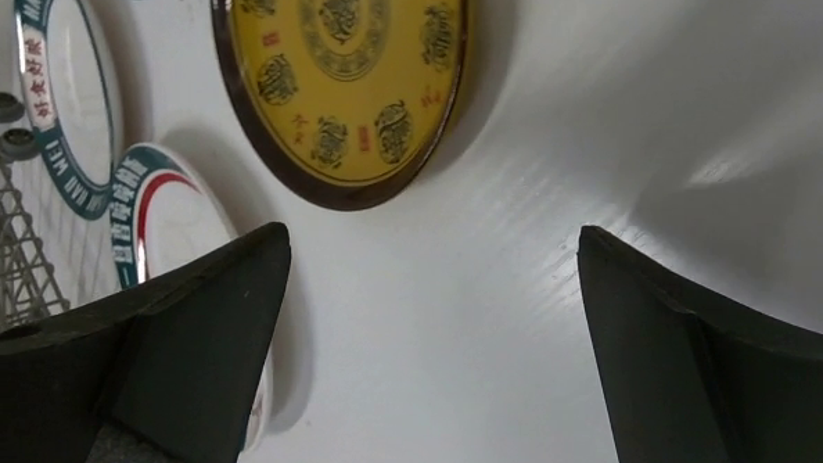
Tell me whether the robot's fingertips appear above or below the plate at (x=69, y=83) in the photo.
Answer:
below
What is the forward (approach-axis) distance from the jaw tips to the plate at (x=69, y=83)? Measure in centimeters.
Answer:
24.3 centimeters
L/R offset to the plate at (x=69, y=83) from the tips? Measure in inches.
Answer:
left: 11.9 inches
